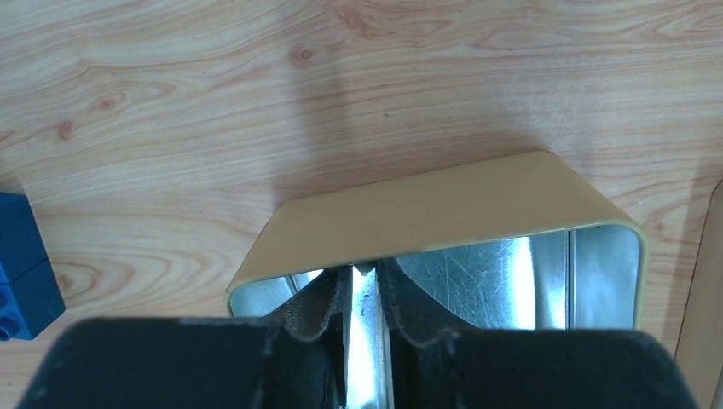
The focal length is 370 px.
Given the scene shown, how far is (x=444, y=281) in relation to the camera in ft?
0.52

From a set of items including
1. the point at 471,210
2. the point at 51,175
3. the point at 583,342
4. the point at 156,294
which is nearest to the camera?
the point at 583,342

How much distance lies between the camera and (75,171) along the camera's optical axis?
5.73 inches

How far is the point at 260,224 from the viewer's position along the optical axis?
0.15 m

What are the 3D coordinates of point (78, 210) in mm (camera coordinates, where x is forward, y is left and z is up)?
(154, 122, -1)

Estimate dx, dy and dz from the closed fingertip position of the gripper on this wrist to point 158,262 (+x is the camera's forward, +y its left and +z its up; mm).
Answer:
(14, 92, -7)

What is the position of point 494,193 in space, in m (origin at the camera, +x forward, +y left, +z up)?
(0.109, -0.037, 0.004)

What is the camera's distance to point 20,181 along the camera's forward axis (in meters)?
0.15

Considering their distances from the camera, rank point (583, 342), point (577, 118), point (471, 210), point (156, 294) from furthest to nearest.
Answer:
1. point (156, 294)
2. point (577, 118)
3. point (471, 210)
4. point (583, 342)

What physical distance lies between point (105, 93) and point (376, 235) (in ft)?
0.36

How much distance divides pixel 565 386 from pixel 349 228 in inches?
3.32

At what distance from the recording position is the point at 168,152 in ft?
0.46

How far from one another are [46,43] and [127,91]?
0.03 m

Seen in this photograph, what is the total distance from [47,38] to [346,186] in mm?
113

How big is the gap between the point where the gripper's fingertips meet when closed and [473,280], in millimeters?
48

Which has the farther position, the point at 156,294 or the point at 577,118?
the point at 156,294

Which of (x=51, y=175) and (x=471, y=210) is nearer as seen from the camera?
(x=471, y=210)

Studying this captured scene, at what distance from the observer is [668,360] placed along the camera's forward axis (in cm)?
3.4

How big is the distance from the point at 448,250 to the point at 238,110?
97 mm

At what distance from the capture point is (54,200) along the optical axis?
0.15m

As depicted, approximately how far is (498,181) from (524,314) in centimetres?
7.7

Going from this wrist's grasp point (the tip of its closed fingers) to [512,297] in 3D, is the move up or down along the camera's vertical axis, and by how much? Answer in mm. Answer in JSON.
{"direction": "down", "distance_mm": 21}

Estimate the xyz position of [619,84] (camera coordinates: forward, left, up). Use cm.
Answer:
(11.9, -8.2, 4.0)

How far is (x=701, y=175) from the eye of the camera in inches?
5.15

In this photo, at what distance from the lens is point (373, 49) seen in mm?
119

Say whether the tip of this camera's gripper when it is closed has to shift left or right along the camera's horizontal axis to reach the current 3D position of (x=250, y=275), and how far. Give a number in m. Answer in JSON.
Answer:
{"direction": "left", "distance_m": 0.032}

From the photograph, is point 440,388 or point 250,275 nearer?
point 440,388
